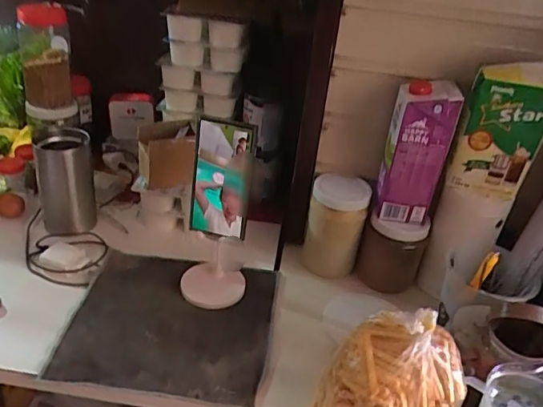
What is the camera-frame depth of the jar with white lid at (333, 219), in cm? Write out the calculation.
Edge pixels: (345, 176), (325, 278)
Actual size parallel to the image plane ≈ 16.6 cm
Size in pixels = √((345 - 325)² + (278 - 176)²) = 104 px
Focal length ≈ 510 px
Distance = focal length × actual size / size in pixels = 510 × 16.6 / 104 = 81.4 cm
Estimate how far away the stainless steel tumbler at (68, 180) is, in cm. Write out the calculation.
Edge pixels: (60, 127), (71, 233)
Actual size parallel to the image plane ≈ 17.6 cm
Size in pixels = √((71 - 60)² + (233 - 127)²) = 107 px
Distance = focal length × actual size / size in pixels = 510 × 17.6 / 107 = 83.9 cm
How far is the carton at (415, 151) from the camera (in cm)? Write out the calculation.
Edge pixels: (435, 80), (396, 222)
Actual size parallel to the image plane ≈ 21.2 cm
Size in pixels = √((435 - 396)² + (222 - 80)²) = 147 px
Distance = focal length × actual size / size in pixels = 510 × 21.2 / 147 = 73.6 cm
